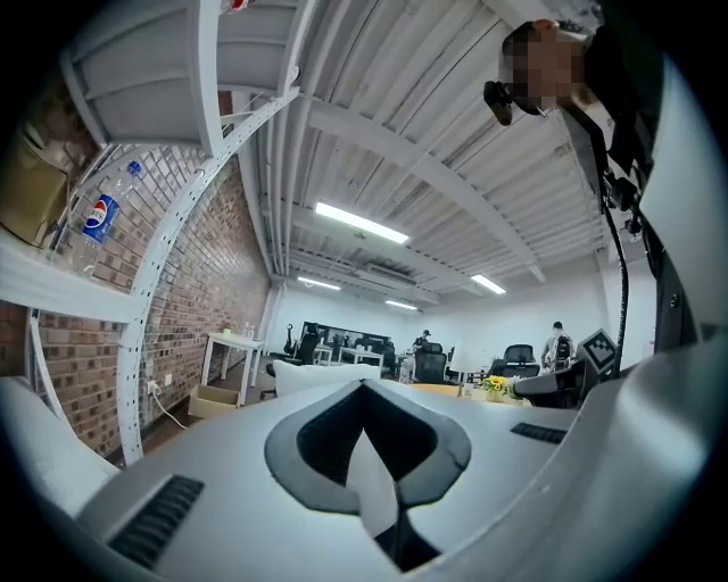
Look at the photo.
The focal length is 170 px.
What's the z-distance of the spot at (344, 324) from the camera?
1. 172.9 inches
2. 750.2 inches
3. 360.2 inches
1. 172.9 inches
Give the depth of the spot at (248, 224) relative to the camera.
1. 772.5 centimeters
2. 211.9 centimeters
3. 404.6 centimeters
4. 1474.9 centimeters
2. 211.9 centimeters
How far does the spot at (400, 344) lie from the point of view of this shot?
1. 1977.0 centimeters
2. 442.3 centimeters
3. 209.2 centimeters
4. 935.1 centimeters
2. 442.3 centimeters
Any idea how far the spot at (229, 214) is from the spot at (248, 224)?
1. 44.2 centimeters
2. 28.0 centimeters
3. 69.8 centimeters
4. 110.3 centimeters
3. 69.8 centimeters
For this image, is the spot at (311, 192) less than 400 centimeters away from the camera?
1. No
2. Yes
2. Yes
